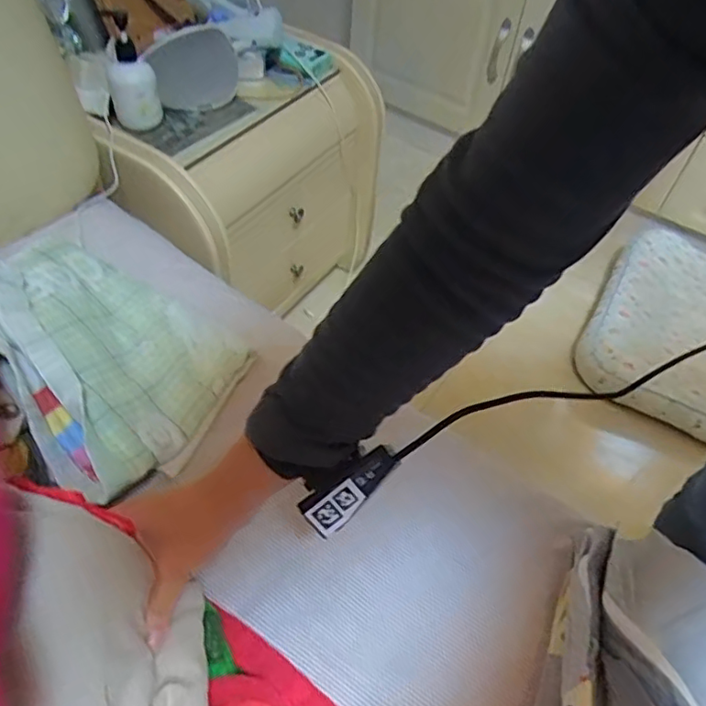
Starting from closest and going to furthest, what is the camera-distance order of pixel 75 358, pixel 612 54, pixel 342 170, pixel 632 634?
pixel 612 54 → pixel 632 634 → pixel 75 358 → pixel 342 170

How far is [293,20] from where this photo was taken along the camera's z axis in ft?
3.853

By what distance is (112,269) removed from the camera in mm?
624

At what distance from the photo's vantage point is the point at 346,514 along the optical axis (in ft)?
1.241

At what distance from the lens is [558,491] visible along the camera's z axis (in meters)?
1.160

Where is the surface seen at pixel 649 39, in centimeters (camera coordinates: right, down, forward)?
(11.5, -12.2, 22.3)

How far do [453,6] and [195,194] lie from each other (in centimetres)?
123.6

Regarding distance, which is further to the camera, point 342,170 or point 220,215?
point 342,170

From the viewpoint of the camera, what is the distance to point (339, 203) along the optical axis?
115.4cm

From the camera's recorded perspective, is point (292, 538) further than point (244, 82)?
No

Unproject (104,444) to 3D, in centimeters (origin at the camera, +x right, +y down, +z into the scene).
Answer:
(-20.4, 7.5, 47.2)

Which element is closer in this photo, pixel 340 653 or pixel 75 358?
pixel 340 653

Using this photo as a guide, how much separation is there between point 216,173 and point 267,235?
0.164 m

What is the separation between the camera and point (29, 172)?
1.134 metres

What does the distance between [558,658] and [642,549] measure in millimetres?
111

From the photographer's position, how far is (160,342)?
57.6 cm

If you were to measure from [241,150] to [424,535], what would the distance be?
0.629 metres

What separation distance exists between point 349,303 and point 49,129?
0.996 metres

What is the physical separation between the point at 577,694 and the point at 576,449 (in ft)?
2.825

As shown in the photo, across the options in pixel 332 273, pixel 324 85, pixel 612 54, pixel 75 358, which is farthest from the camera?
pixel 332 273

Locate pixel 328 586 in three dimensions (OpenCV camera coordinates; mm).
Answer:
(-21, 198, 488)

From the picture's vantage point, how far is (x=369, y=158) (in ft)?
3.685

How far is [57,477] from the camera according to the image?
1.503 feet
